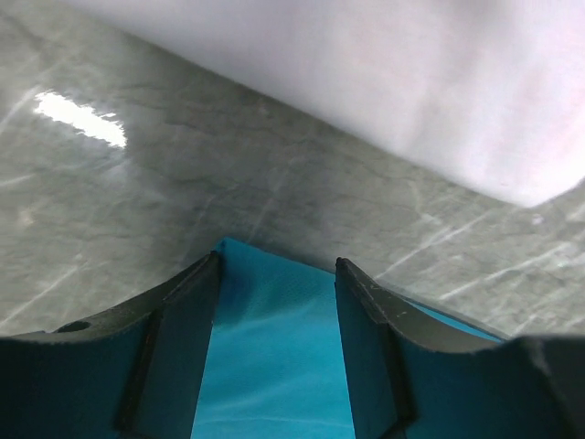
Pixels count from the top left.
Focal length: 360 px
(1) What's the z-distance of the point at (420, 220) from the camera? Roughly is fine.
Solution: Close to 17 cm.
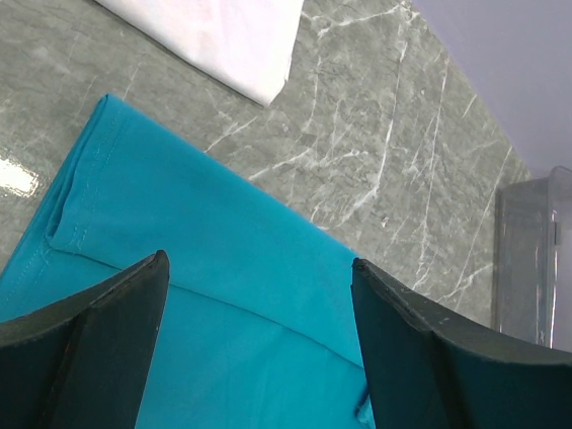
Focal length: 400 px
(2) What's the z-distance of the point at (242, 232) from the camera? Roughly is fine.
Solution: Close to 34 cm.
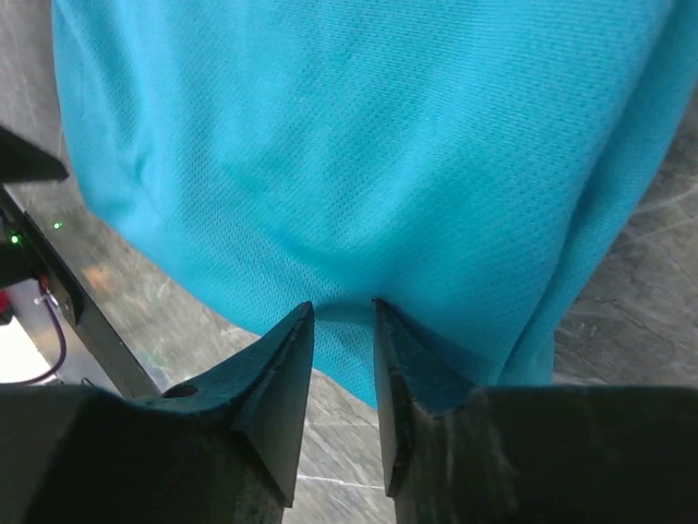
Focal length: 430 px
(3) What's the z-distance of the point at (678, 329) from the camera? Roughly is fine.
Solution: Close to 10 cm.
